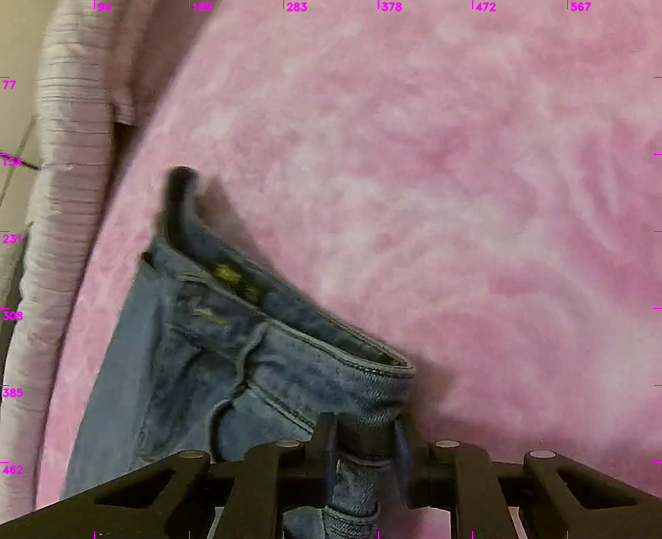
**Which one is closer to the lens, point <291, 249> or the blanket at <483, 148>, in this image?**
blanket at <483, 148>

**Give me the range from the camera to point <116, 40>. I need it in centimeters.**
62.1

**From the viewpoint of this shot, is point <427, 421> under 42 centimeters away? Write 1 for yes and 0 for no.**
1

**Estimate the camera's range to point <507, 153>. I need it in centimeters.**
19.2

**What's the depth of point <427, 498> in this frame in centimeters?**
8.3

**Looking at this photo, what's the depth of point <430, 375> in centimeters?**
18.4

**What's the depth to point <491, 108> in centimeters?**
20.7

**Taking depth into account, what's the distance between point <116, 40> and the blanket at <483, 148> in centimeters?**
70.5

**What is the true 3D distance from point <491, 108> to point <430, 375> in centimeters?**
14.0

